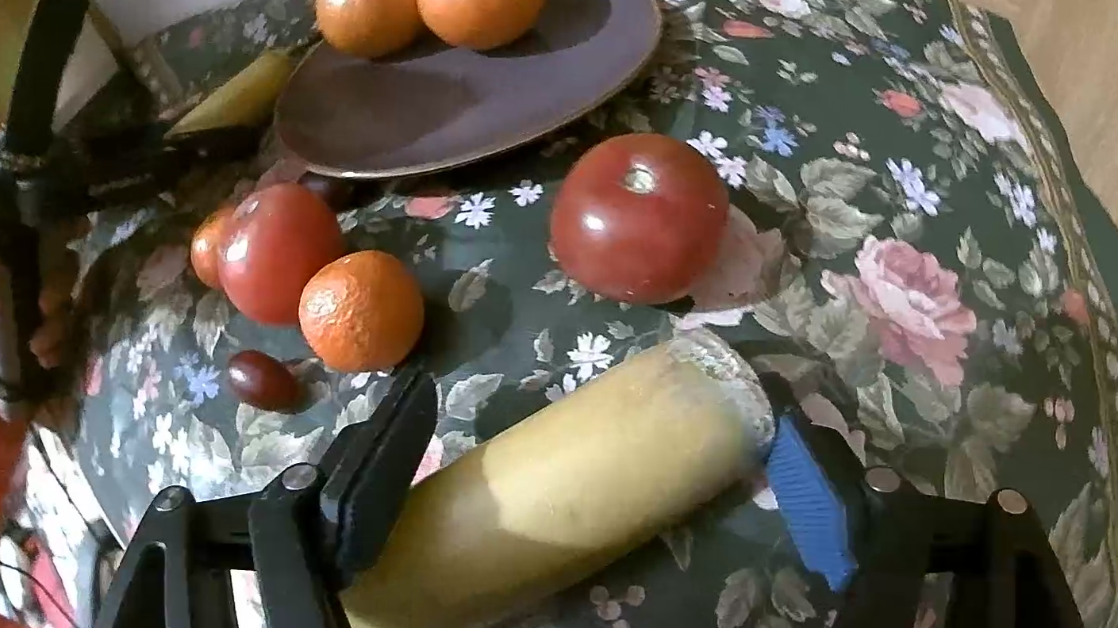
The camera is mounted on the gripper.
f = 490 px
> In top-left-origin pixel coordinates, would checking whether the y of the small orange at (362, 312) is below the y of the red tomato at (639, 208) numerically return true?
no
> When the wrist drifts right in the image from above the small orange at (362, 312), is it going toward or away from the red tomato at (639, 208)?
toward
